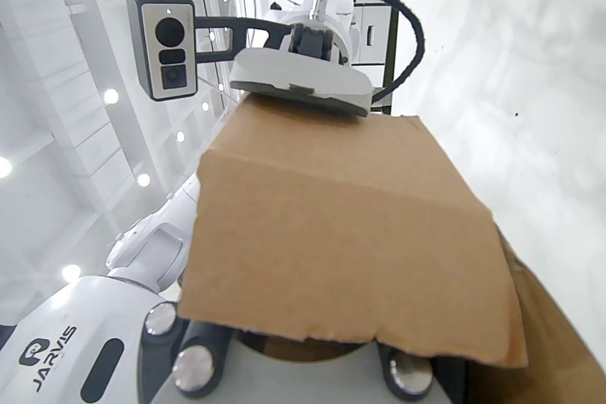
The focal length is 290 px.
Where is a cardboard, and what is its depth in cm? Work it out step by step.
Pixel: (333, 227)
Opposite edges: (198, 206), (501, 249)
Apparent size = sqrt((501 - 198)^2 + (249 - 206)^2) = 306 px
Real size ≈ 7.9 cm
Distance = focal length * real size / apparent size = 290 * 7.9 / 306 = 7.5 cm
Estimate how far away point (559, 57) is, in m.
0.201
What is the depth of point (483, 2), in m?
0.287
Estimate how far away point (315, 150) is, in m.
0.092
